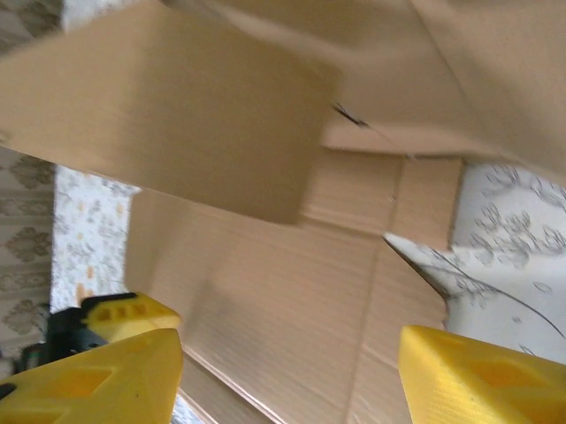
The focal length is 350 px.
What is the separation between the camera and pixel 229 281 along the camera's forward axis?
300 mm

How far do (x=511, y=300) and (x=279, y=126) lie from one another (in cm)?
14.9

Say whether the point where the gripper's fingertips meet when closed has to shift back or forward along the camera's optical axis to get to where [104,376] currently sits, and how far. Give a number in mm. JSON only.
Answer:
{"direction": "back", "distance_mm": 23}

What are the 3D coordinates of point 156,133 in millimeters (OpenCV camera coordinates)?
(-30, -18, 81)

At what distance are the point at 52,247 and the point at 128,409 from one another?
0.761m

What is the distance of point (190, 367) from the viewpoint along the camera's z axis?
0.337 metres

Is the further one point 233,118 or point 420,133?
point 420,133

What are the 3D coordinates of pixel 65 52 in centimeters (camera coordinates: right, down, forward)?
(-7.5, -5.5, 11.7)

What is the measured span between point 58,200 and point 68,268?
0.128 metres

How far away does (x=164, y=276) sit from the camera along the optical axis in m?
0.369

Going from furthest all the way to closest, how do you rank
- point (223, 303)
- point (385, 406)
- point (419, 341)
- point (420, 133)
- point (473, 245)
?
point (223, 303)
point (385, 406)
point (473, 245)
point (420, 133)
point (419, 341)

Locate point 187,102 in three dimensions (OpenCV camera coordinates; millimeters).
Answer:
(-24, -26, 83)

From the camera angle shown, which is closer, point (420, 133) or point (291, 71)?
point (291, 71)

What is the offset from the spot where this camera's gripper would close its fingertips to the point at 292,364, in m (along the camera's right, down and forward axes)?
(0.004, 0.077, 0.160)

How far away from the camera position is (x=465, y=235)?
0.179 metres

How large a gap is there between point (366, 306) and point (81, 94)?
0.185 meters

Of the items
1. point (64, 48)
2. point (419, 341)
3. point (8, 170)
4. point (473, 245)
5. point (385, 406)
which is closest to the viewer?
point (419, 341)

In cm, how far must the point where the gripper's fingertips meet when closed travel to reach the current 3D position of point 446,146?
12.3

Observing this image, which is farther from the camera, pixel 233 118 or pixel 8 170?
pixel 8 170

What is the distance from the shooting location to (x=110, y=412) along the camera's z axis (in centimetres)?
5.8

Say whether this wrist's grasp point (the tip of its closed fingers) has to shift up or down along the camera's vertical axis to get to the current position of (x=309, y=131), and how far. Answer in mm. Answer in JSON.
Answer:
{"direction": "up", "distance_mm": 57}

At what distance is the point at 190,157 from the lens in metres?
0.084

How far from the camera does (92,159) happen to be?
8.4 centimetres

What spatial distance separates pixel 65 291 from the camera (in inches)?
22.69

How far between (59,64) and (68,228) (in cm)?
53.9

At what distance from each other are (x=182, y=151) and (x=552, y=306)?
0.568 ft

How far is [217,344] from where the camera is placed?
31.0 cm
